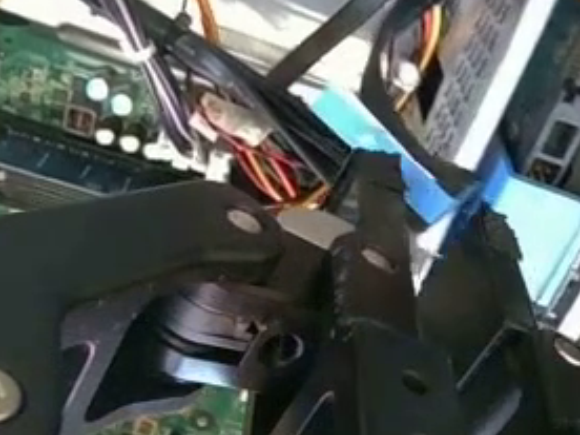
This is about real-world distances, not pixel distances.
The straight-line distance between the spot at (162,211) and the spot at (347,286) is 26 millimetres.
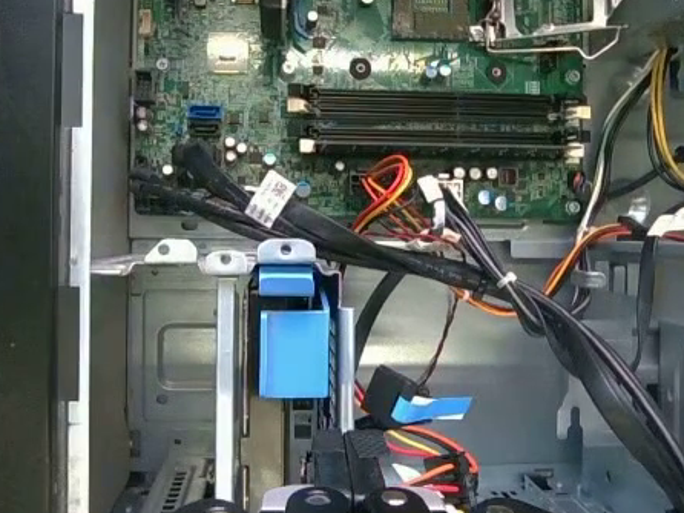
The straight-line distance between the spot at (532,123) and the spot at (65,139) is 247 millimetres.
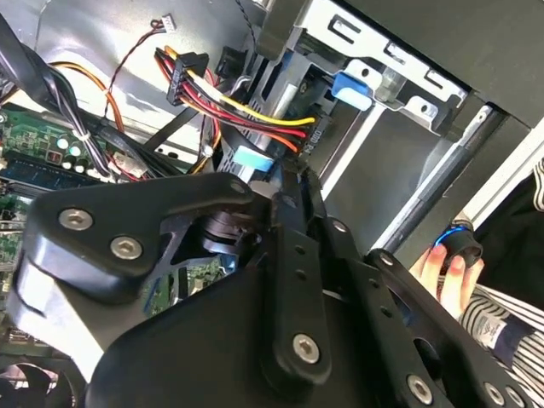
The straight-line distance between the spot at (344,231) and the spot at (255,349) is 65 millimetres.
